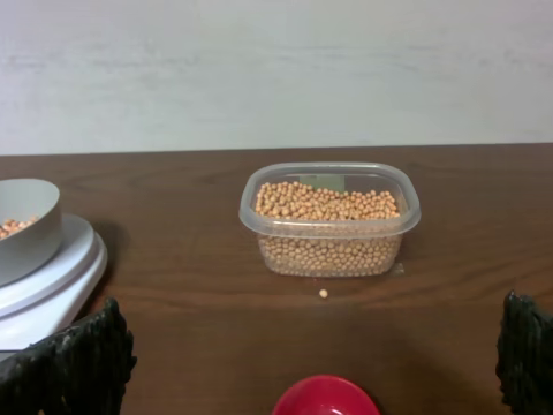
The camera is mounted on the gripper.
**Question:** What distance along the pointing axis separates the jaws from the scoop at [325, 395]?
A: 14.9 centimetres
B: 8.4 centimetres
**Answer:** B

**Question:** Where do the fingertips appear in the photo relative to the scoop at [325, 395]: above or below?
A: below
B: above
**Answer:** B

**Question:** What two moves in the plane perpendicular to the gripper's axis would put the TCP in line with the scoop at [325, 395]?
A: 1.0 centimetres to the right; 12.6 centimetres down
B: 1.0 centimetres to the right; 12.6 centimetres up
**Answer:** A

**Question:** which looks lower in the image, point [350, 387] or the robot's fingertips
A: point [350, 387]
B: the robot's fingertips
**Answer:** A

